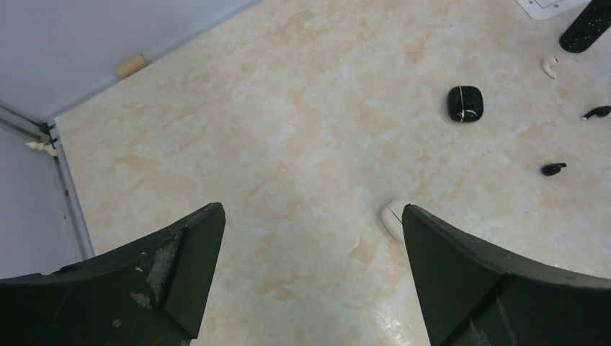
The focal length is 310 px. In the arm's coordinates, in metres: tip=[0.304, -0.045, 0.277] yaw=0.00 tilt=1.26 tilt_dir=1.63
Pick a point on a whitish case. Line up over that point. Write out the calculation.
Whitish case: pixel (393, 216)
Where the gripper would land: (345, 267)
Offset right in the image ≈ 0.061 m
Offset up in the image ≈ 0.056 m
Image right, in the arm's axes = (cos(yaw), sin(yaw)) = (cos(0.00), sin(0.00)) = (1.000, 0.000)
Image up, in the arm's axes = (-sin(yaw), cos(yaw)) = (0.000, 1.000)
Move = offset right * image right + offset up * image up = 0.061 * (1.000, 0.000) + 0.056 * (0.000, 1.000) = (0.061, 0.056) m
New position = tip + move = (0.304, -0.045) + (0.061, 0.056) = (0.365, 0.011) m
Length of the move = sqrt(0.061^2 + 0.056^2) = 0.083 m
Lined up before the move (within 0.02 m)? 0.083 >= 0.02, so no
